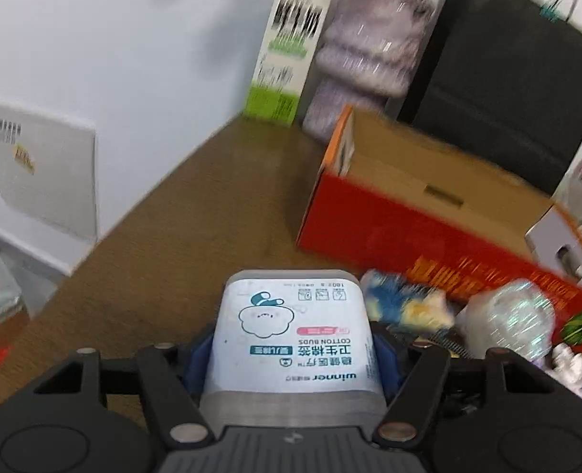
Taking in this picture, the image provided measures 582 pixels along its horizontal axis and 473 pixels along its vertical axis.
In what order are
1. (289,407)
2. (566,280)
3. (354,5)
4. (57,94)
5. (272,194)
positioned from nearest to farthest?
(289,407) < (566,280) < (272,194) < (354,5) < (57,94)

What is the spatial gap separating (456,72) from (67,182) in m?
0.850

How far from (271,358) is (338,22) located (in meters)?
0.424

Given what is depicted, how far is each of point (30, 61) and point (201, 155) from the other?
650 millimetres

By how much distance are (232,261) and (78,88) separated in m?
0.646

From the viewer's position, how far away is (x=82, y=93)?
623mm

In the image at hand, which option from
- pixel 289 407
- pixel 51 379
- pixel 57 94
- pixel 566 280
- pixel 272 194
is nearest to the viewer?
pixel 51 379

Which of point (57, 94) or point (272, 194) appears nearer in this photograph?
point (272, 194)

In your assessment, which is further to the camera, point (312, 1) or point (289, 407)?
point (312, 1)

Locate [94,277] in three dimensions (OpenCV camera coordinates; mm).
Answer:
(-126, 26, 204)

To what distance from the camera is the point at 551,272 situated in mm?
226

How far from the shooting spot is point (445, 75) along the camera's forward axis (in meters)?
0.400

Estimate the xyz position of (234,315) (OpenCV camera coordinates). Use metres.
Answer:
(-0.021, 0.029, 0.130)

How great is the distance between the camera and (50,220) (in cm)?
84.0

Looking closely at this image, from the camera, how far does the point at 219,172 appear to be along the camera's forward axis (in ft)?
1.124

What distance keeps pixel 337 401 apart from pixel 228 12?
59.0 centimetres

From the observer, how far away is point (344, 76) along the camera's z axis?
414 mm

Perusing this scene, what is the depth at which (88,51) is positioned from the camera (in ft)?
1.865

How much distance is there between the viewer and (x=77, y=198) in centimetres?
77.3

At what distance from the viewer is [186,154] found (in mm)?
663

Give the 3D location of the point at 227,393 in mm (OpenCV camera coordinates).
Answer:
(-21, 50, 105)

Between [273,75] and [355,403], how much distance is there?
0.445 metres
